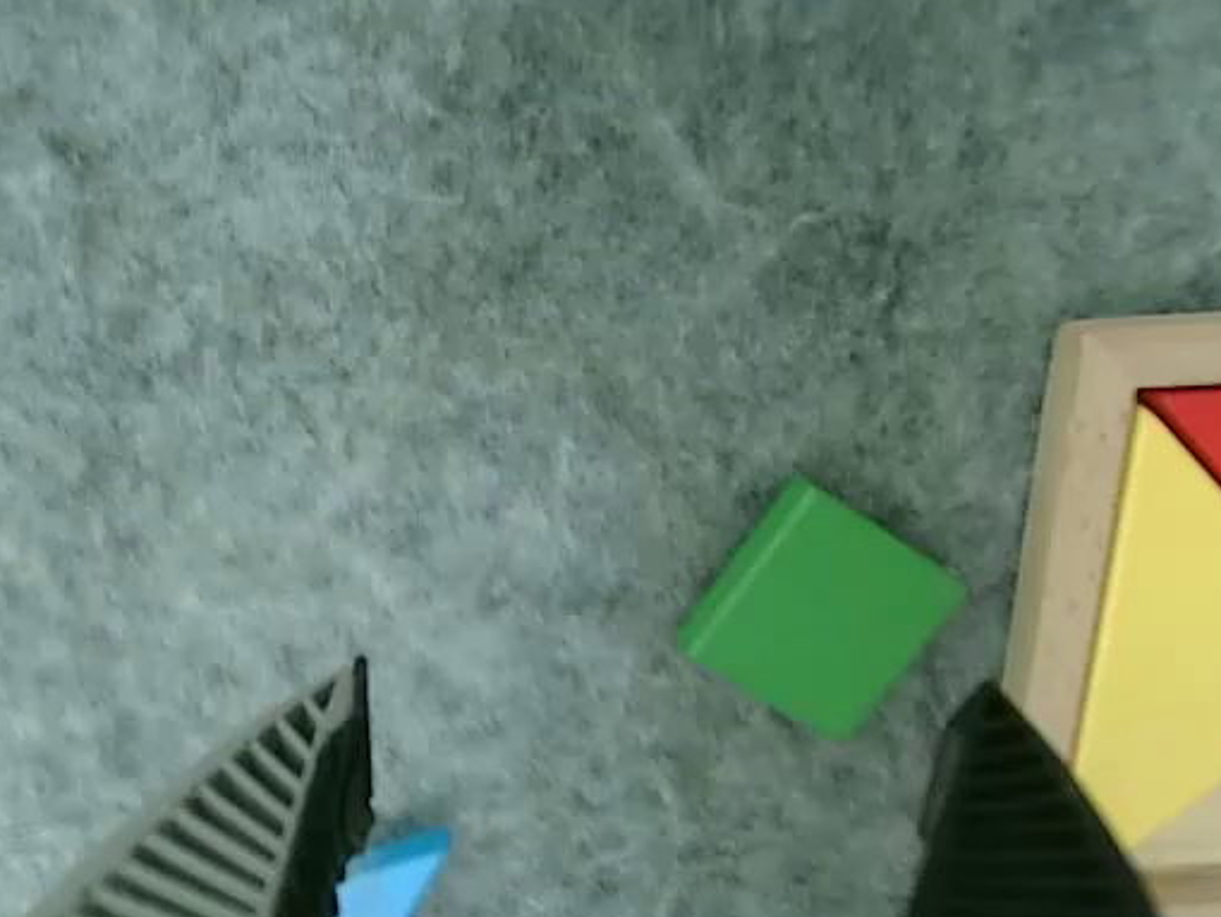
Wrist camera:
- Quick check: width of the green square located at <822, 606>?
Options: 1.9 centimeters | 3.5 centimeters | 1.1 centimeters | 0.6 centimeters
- 3.5 centimeters
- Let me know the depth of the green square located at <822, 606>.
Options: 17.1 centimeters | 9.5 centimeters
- 17.1 centimeters
